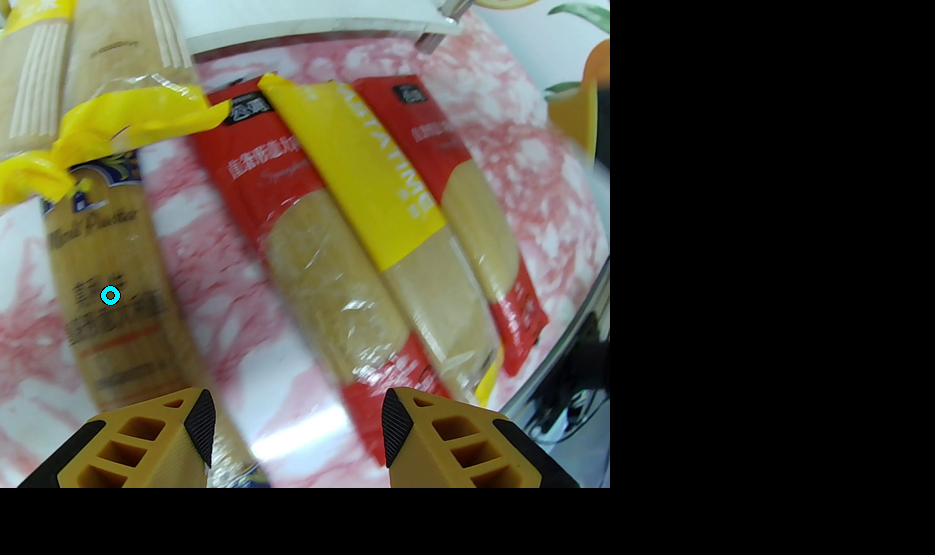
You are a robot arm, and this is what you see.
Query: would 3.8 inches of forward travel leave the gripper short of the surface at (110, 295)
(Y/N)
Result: N
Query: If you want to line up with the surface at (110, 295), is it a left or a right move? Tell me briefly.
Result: Left, I think.
